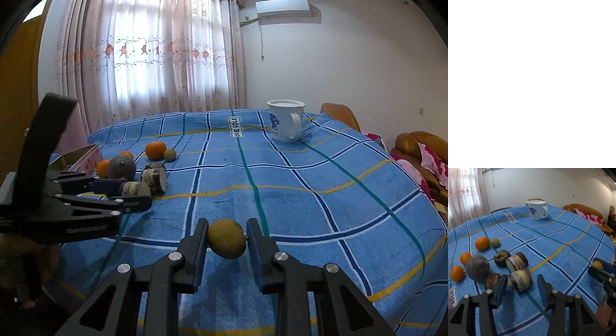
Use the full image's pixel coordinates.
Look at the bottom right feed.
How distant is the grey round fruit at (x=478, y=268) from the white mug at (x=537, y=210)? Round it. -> About 36 centimeters
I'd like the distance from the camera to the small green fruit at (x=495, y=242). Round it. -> About 20 centimeters
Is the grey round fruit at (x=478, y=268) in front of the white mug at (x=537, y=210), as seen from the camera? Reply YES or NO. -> YES
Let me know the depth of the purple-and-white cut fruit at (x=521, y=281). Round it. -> About 10 centimeters
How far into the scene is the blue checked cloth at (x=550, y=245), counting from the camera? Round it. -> About 21 centimeters
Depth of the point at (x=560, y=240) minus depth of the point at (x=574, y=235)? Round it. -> About -4 centimeters
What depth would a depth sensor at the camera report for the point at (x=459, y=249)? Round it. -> About 21 centimeters
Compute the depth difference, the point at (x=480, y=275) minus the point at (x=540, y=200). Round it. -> About -115 centimeters
